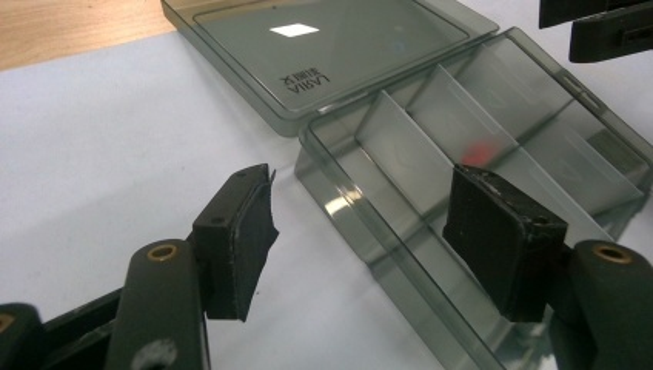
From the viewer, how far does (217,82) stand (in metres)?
0.196

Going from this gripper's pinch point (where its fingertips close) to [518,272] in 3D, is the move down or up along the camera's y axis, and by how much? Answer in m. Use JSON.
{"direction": "down", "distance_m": 0.017}

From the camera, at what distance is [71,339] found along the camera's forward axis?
0.061m

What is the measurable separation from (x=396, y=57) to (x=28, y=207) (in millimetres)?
235

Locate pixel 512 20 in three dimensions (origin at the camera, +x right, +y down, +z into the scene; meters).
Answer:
(0.183, -0.162, 0.327)

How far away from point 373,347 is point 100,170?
15.0 cm

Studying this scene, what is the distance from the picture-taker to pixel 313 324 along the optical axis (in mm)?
149

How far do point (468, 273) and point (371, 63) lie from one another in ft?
0.505

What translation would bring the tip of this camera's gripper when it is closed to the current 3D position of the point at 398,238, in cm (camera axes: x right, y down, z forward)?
(1.9, 1.9, 2.2)

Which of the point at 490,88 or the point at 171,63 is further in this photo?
the point at 490,88

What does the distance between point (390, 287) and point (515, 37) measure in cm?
20.3

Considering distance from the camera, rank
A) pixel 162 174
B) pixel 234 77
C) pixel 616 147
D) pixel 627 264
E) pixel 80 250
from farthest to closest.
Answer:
1. pixel 616 147
2. pixel 234 77
3. pixel 162 174
4. pixel 80 250
5. pixel 627 264

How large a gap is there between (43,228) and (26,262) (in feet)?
0.047

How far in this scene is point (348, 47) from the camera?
0.242 m

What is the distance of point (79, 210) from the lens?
0.472ft

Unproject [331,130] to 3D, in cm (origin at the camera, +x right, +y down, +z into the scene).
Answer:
(0.3, -3.3, 19.9)

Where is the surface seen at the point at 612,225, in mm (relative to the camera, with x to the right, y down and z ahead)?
(152, 22, 176)

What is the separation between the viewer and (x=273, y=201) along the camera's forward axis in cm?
17.0

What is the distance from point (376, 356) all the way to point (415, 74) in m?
0.149

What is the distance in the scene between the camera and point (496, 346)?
16.1 cm

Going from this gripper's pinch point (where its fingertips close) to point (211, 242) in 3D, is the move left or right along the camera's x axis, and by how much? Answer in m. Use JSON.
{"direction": "left", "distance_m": 0.034}

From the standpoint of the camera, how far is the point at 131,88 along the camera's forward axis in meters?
0.179

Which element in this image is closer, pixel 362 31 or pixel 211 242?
pixel 211 242

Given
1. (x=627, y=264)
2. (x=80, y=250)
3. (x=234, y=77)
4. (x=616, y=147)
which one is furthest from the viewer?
(x=616, y=147)

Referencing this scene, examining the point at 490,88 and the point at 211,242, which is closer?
the point at 211,242

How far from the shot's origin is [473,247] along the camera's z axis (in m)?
0.090

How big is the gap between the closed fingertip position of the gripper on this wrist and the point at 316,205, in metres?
0.066
